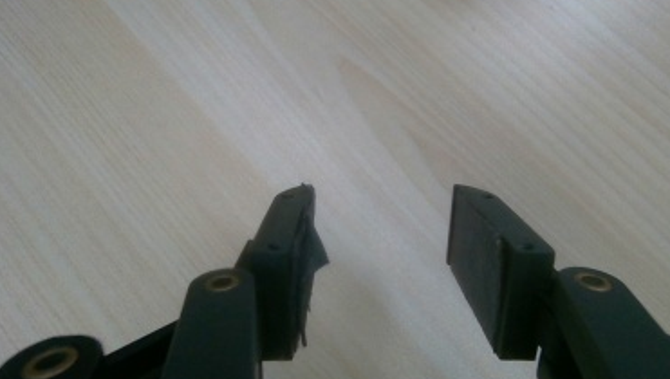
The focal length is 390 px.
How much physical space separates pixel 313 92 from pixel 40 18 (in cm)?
13.4

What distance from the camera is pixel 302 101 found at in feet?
0.59

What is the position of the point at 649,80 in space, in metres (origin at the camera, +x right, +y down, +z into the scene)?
(0.162, -0.056, 0.196)

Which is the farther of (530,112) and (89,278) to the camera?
(530,112)

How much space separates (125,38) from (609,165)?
0.774 ft

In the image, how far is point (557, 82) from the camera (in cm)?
19.3

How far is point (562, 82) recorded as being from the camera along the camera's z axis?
193 millimetres

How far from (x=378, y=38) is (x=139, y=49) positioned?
11.3cm

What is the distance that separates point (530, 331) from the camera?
0.242 feet

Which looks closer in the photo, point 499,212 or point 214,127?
point 499,212

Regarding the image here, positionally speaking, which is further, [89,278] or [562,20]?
[562,20]

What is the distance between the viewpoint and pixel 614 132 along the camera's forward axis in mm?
186

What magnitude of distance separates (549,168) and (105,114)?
0.661ft

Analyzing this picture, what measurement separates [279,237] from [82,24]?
0.18m

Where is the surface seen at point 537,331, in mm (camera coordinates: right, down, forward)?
(39, 27, 73)

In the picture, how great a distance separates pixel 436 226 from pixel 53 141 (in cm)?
16.7

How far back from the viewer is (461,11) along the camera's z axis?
0.20 m

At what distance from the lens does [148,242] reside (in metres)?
0.16

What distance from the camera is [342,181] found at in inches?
6.73

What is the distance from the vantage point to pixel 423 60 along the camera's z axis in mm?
191

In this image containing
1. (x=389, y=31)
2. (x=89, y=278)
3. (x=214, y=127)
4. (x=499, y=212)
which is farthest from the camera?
(x=389, y=31)

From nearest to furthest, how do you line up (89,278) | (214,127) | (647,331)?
1. (647,331)
2. (89,278)
3. (214,127)

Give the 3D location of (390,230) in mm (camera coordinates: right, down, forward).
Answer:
(24, 17, 166)
